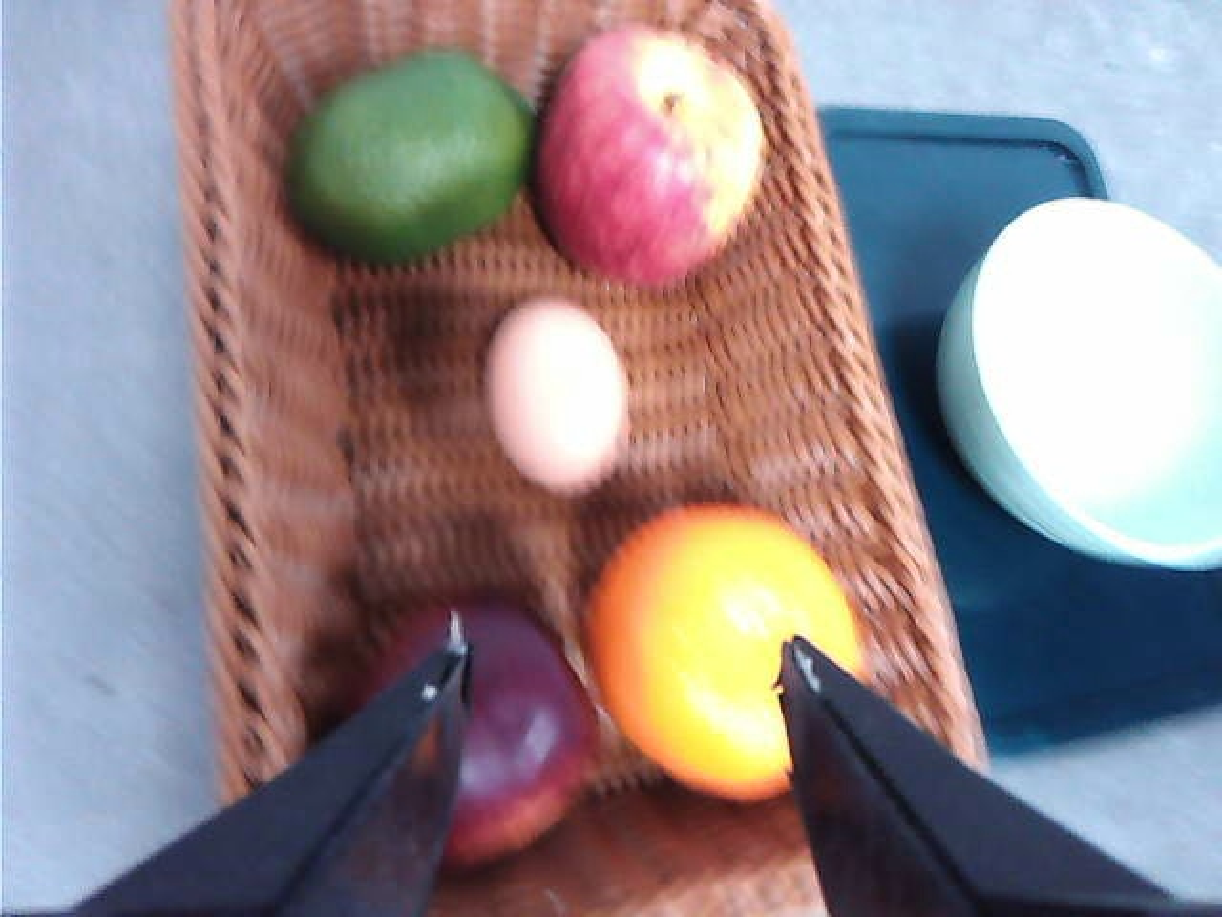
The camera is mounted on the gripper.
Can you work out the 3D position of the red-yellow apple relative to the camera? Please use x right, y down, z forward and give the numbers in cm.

(0.4, -8.9, 25.6)

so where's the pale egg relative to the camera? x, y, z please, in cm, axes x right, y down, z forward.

(-2.4, -1.8, 25.8)

